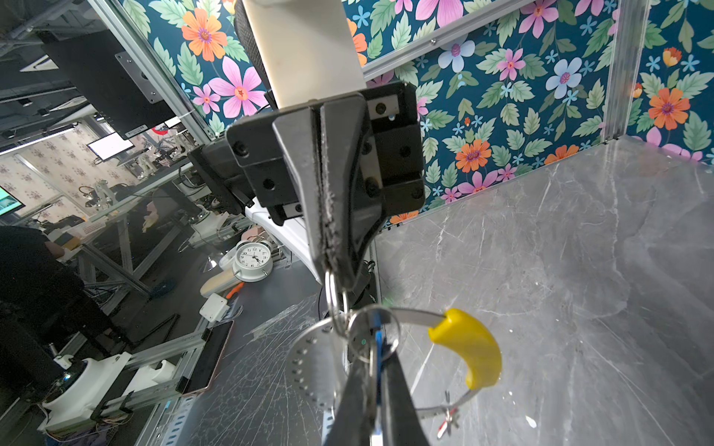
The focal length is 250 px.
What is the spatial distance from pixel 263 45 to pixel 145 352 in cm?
98.4

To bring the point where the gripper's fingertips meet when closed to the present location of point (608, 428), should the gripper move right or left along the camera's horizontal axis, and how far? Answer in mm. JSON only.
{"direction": "right", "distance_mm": 287}

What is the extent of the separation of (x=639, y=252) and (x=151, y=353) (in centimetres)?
118.5

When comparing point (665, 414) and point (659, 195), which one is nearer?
point (665, 414)

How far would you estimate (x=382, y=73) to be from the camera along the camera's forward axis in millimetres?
574

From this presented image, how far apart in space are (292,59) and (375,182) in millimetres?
71

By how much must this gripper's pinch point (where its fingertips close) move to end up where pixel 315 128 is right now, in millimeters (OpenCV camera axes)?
(-26, -89, 23)

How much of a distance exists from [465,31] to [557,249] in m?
0.48

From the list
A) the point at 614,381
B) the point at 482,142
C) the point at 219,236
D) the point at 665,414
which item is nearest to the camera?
the point at 665,414

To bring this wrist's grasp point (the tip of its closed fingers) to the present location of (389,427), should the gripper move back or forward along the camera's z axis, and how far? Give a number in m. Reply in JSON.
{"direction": "back", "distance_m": 0.038}

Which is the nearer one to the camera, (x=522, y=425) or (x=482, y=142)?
(x=522, y=425)

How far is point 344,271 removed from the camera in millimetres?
82

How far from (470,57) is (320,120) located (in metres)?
0.63

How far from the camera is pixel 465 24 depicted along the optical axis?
55.2 cm

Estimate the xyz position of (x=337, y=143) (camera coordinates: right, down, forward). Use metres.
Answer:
(-0.015, -0.028, 0.105)

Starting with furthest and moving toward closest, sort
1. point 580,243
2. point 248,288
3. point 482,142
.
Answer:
point 248,288 → point 482,142 → point 580,243

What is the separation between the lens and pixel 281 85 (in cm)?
13.1

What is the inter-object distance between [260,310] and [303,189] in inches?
28.23

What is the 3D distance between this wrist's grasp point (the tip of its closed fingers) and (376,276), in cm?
55.0

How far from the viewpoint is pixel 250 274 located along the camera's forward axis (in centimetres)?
76.4

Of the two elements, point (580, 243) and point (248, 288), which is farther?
point (248, 288)

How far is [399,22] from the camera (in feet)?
1.83

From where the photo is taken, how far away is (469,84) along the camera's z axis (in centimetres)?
63.9

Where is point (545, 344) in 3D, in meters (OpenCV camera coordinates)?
(0.269, 0.191, 0.395)

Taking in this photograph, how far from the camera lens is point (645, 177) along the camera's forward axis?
54.8cm

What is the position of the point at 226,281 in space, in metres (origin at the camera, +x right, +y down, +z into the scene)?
(-0.468, 0.198, 0.790)

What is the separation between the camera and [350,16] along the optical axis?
1.791ft
